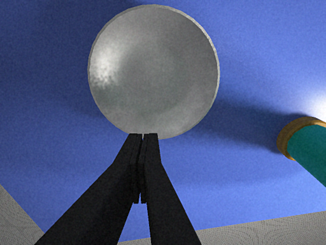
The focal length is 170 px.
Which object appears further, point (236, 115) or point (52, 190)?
point (52, 190)

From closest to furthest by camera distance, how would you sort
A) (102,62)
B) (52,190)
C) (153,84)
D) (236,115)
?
(102,62) < (153,84) < (236,115) < (52,190)

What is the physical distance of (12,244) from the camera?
1.592 metres

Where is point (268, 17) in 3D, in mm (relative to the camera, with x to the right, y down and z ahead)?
(154, -153, 241)

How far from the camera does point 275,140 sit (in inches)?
13.01

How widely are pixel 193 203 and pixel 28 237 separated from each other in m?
1.955

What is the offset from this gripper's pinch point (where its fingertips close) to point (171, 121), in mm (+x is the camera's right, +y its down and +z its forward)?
(26, -17, 195)

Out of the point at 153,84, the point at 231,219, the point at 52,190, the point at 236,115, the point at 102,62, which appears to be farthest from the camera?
the point at 231,219

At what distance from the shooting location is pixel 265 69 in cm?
27.2

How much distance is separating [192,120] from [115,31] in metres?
0.172

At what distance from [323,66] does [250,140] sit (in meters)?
0.167

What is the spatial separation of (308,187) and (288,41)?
336mm

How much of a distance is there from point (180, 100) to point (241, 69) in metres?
0.111

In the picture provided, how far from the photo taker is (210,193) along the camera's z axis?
39.2 centimetres

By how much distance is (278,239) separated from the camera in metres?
1.557

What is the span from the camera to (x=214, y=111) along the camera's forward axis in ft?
0.998

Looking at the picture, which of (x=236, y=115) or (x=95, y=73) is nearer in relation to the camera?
(x=95, y=73)

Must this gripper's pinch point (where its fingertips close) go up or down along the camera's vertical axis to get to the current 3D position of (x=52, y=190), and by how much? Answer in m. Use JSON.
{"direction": "down", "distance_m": 0.145}

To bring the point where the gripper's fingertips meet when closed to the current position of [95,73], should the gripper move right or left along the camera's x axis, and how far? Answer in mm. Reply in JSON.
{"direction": "left", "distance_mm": 89}

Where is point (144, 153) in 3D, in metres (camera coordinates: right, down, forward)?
(-0.008, 0.014, 0.073)

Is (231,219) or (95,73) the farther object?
(231,219)

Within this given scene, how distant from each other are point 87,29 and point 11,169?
34.6cm

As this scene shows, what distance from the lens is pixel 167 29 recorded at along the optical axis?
0.766ft

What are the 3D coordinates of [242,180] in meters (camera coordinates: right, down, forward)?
(0.181, 0.131, 0.375)

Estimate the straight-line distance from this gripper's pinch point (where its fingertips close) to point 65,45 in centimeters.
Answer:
25.2

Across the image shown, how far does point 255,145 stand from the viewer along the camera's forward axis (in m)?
0.336

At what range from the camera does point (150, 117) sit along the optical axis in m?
0.296
